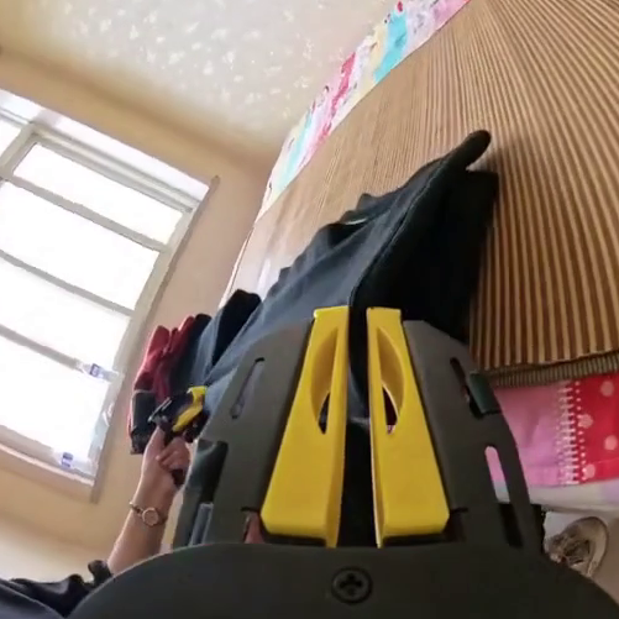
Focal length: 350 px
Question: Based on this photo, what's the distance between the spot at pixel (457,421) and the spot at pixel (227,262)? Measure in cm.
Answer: approx 197.7 centimetres

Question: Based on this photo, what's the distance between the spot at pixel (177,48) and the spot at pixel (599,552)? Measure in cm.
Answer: approx 246.7 centimetres

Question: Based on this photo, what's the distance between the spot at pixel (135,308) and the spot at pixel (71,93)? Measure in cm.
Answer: approx 149.3 centimetres

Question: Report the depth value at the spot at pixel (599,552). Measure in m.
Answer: It's roughly 0.366 metres from the lens.

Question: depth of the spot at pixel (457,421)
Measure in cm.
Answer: It's 7.3 centimetres away.

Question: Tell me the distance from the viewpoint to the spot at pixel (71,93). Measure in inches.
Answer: Estimated at 66.8 inches.

